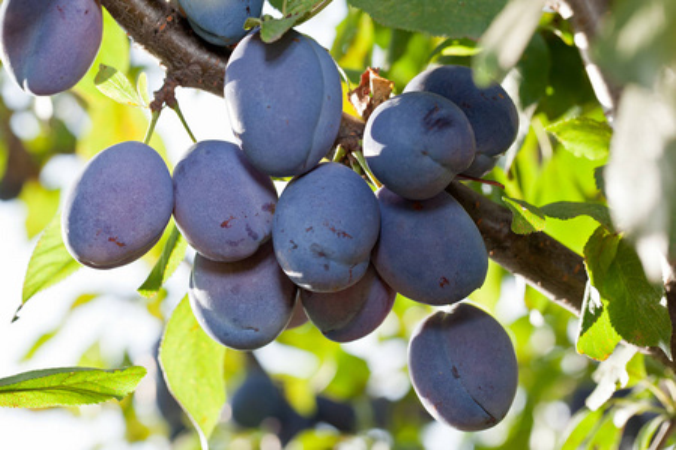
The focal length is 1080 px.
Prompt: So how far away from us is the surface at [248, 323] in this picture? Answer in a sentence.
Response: It's about 15.6 inches away.

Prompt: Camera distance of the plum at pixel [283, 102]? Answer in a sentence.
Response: It's 14.2 inches away.

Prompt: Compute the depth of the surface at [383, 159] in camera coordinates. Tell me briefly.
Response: Close to 14.3 inches.

